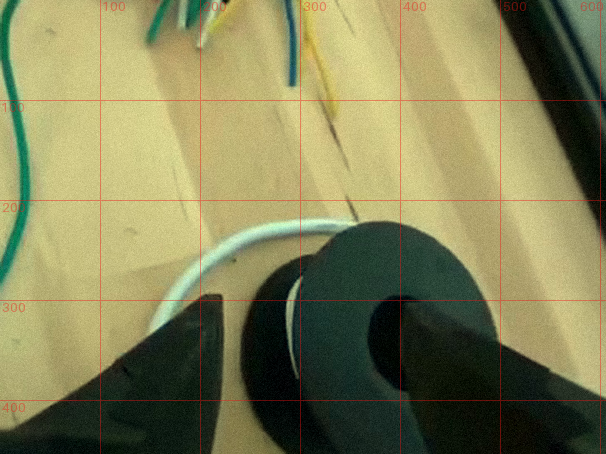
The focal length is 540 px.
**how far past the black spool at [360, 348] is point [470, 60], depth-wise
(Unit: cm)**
11.4

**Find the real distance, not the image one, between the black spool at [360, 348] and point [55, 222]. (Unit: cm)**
8.8

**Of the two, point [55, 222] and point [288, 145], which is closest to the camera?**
point [55, 222]

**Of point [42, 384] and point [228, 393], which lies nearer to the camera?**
point [42, 384]

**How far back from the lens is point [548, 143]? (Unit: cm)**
25.6

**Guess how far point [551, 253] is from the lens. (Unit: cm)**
23.3

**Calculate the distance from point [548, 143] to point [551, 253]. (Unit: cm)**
5.5

